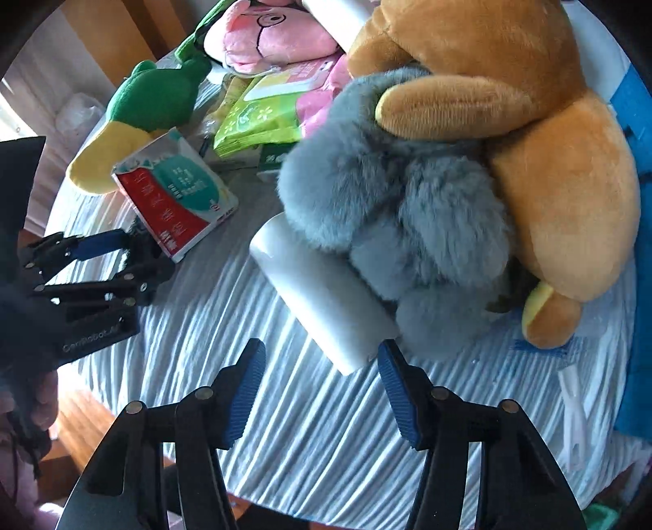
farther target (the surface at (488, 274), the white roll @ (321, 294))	The white roll @ (321, 294).
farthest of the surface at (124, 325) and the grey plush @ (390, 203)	The surface at (124, 325).
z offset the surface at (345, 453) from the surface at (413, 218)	0.055 m.
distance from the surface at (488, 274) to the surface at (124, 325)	0.237 m.
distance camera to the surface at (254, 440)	0.158 m.
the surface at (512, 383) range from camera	0.138 m.
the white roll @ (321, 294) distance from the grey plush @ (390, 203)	0.059 m.
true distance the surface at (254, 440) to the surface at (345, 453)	0.069 m.
